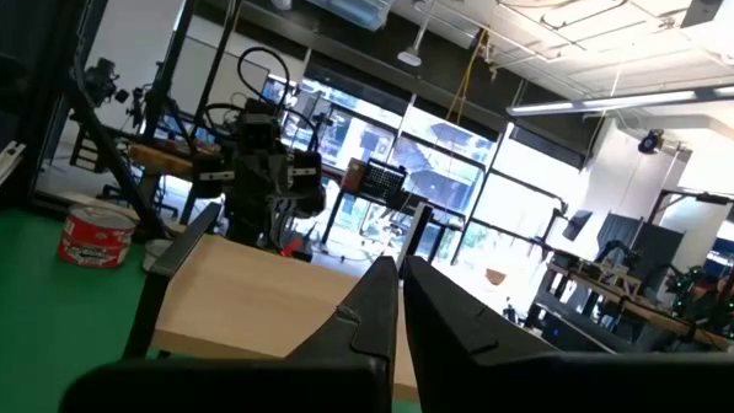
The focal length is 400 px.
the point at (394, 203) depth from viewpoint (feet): 12.1
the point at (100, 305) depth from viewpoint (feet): 1.5
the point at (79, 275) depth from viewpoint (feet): 1.7
